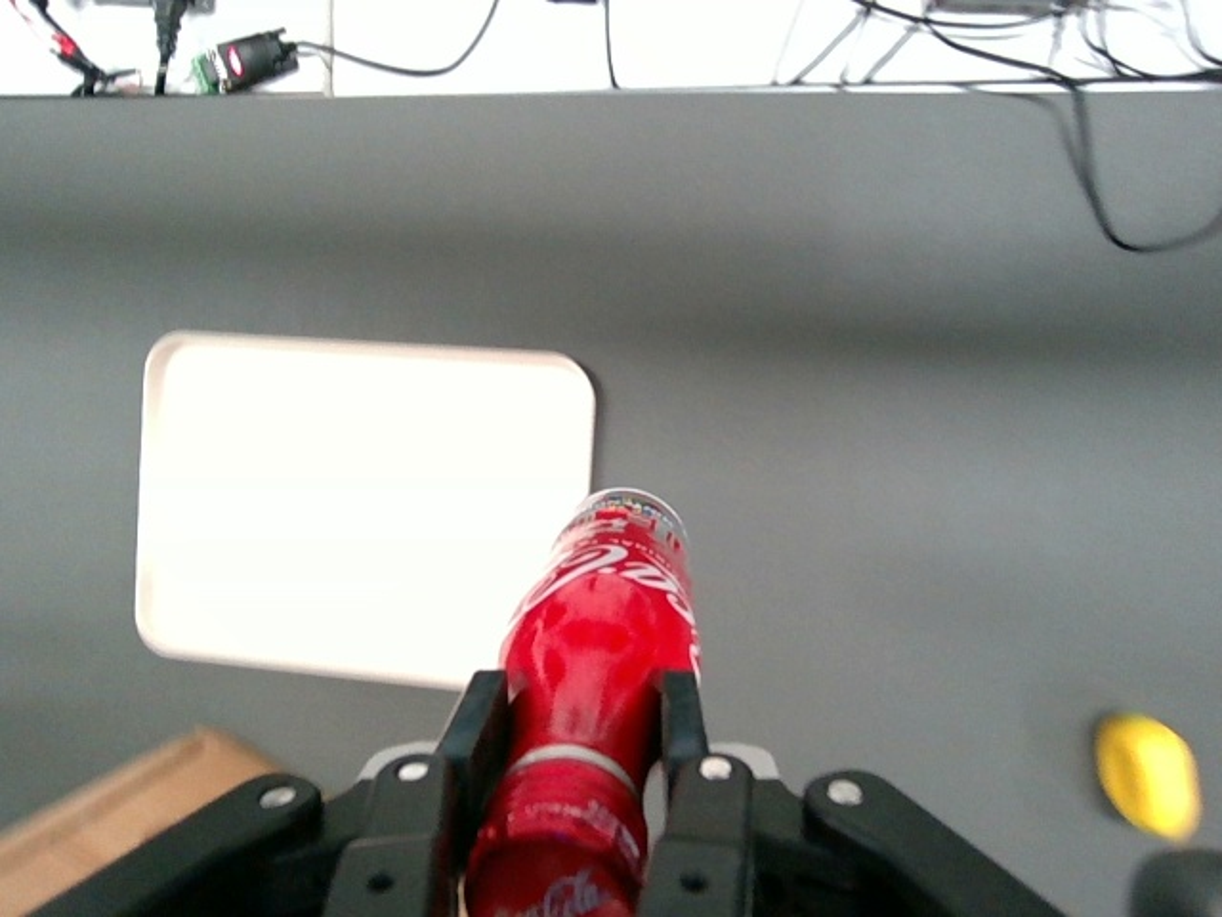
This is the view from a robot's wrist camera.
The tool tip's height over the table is 423 millimetres.
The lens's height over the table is 575 millimetres.
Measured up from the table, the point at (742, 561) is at 0 millimetres.
